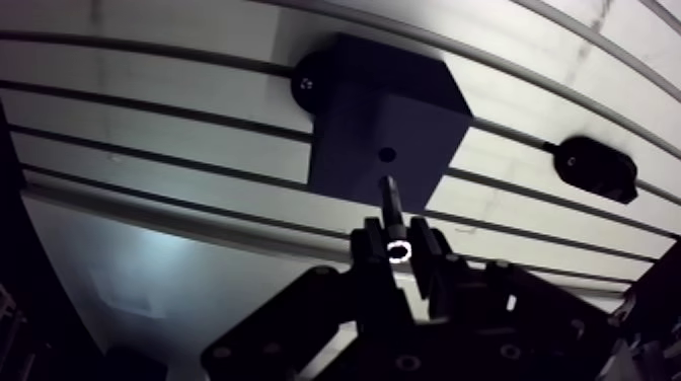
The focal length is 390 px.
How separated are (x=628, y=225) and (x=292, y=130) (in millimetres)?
384

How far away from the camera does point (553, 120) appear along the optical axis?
263 mm

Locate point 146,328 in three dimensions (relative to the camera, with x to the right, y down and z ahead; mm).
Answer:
(-269, 202, 515)

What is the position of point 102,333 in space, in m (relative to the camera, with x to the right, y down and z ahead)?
(-0.378, 0.236, 0.550)

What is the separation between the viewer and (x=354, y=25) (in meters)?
0.228

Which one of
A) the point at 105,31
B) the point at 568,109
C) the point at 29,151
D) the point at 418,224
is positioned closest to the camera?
the point at 418,224

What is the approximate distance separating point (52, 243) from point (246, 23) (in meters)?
0.361

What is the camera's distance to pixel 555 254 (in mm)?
378

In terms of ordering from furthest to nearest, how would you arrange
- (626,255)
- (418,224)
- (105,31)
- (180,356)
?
(180,356)
(626,255)
(105,31)
(418,224)

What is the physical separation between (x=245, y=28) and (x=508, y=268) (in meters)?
0.205

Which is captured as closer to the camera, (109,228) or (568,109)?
(568,109)

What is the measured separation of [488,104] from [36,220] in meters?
0.467

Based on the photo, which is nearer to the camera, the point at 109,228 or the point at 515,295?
the point at 515,295

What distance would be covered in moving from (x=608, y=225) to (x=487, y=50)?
26.6 cm

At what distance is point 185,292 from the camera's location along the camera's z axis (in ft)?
1.409

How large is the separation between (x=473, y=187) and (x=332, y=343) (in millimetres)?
288

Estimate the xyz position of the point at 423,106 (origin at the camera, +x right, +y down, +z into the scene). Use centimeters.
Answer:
(4.9, -4.4, 18.9)

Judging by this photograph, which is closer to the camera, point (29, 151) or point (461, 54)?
point (461, 54)

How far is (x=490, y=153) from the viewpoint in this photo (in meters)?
0.291

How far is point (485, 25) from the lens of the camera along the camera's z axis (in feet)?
0.722

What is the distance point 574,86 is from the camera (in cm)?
24.1

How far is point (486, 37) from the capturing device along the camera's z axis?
225 mm

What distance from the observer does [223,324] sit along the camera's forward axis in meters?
0.480
